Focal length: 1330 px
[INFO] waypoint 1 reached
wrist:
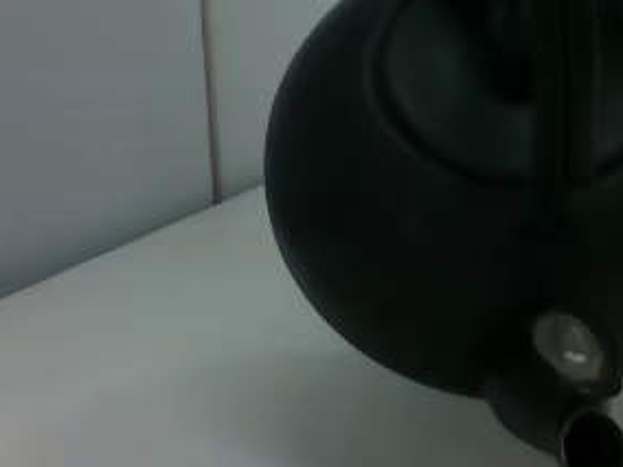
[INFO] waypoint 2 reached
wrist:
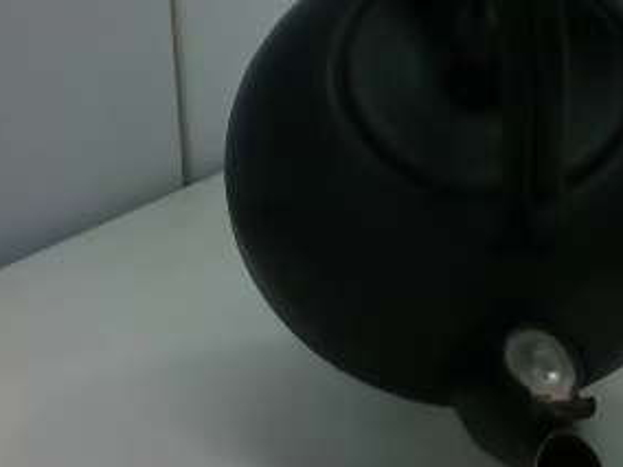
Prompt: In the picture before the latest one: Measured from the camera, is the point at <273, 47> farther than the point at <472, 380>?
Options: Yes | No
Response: Yes

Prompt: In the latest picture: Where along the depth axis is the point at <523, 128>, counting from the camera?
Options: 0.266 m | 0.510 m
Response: 0.266 m

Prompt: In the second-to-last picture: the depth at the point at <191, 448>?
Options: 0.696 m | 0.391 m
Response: 0.391 m

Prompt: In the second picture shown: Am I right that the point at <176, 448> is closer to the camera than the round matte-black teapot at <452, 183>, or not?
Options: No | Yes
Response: No

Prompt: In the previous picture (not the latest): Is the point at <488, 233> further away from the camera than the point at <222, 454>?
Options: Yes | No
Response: No

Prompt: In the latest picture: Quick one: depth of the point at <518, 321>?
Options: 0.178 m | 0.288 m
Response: 0.288 m

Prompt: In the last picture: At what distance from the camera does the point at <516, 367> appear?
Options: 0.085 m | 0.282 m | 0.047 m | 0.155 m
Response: 0.282 m

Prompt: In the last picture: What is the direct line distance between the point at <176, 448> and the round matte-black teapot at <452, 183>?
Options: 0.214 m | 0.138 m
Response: 0.138 m

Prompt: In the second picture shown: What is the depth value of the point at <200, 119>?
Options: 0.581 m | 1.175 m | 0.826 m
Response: 0.581 m

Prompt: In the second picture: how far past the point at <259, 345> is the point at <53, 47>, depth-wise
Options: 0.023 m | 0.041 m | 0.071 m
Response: 0.071 m

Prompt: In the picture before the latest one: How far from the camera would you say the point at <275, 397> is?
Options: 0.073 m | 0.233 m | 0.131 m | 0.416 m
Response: 0.416 m

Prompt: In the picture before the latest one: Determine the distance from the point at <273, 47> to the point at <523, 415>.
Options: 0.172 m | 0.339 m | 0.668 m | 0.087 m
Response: 0.339 m

